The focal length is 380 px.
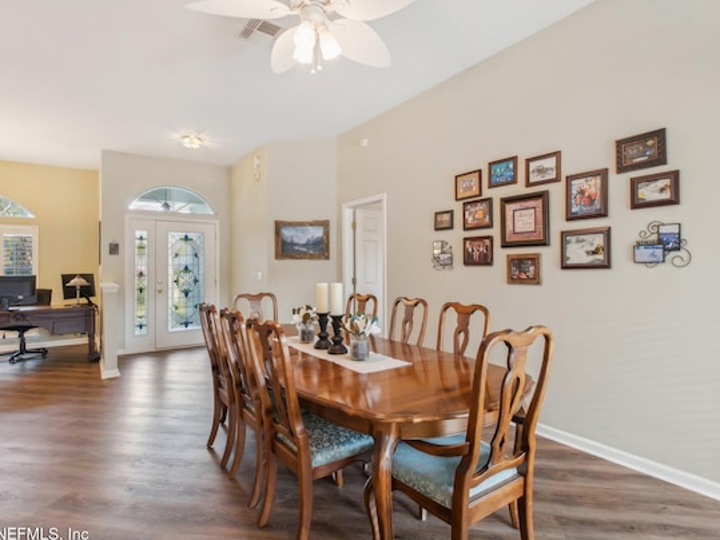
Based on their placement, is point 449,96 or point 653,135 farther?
point 449,96

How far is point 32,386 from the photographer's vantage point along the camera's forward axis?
4040 millimetres

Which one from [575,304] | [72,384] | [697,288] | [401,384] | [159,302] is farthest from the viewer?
[159,302]

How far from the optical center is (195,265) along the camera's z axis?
241 inches

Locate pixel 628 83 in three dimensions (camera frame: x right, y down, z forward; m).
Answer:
(1.64, -1.14, 2.29)

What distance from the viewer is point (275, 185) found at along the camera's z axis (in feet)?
16.5

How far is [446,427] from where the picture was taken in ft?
4.40

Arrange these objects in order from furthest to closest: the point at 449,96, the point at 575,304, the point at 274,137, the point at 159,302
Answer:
1. the point at 159,302
2. the point at 274,137
3. the point at 449,96
4. the point at 575,304

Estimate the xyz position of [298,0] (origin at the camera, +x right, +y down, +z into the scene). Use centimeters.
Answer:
(-31, -136, 194)

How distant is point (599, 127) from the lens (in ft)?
7.98

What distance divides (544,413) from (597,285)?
3.33 feet

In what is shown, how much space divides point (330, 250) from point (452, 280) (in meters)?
2.05

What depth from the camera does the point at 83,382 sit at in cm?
419

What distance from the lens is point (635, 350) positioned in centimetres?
228

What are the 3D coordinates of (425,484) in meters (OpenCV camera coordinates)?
(0.25, 0.81, 1.41)

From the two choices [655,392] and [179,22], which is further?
[179,22]

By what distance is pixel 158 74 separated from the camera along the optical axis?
10.9ft

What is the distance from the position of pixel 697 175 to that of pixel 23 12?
4213mm

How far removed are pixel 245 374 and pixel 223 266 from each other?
182 inches

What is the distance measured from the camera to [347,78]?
3.42m

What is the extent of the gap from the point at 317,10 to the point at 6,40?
2521 millimetres

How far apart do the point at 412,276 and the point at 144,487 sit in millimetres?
2712

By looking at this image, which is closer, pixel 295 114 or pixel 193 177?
pixel 295 114
